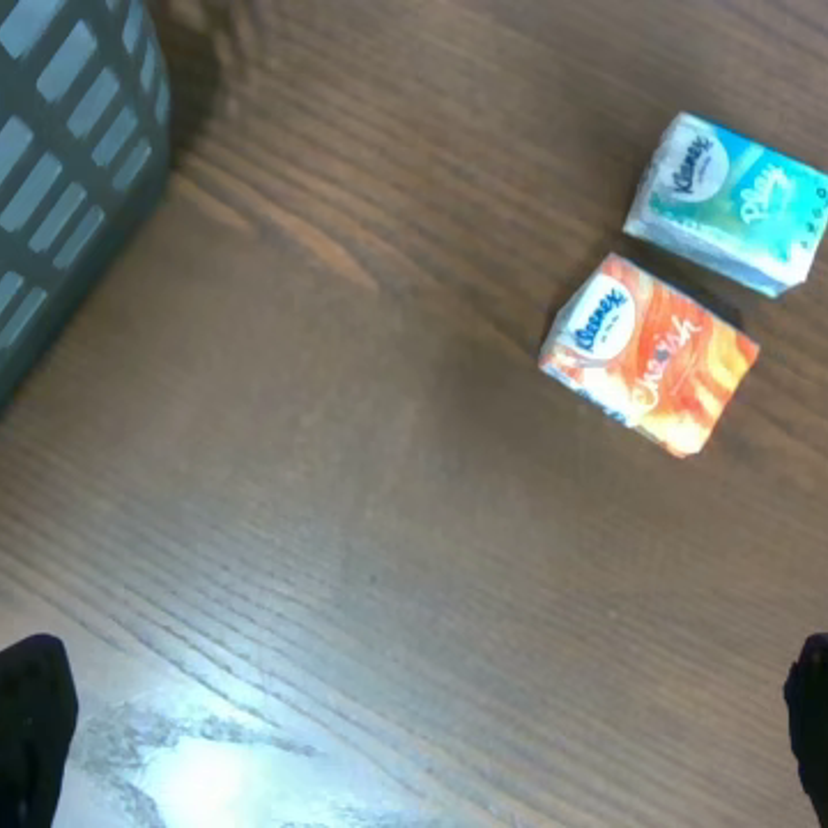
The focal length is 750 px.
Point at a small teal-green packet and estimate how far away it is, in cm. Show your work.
Position in the image: (732, 205)
Opposite edges: (648, 168), (817, 243)
Apparent span = √((817 - 648)² + (243 - 168)²) = 185 px
Actual span ≈ 7.5 cm
Distance from the camera = focal length · actual span / apparent span = 750 · 7.5 / 185 = 30.4 cm
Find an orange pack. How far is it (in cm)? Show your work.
Position in the image: (640, 348)
Opposite edges: (566, 306), (725, 403)
Apparent span = √((725 - 566)² + (403 - 306)²) = 186 px
Actual span ≈ 7.4 cm
Distance from the camera = focal length · actual span / apparent span = 750 · 7.4 / 186 = 29.8 cm
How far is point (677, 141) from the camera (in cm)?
31.2
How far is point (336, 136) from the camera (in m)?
0.34
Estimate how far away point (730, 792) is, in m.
0.30
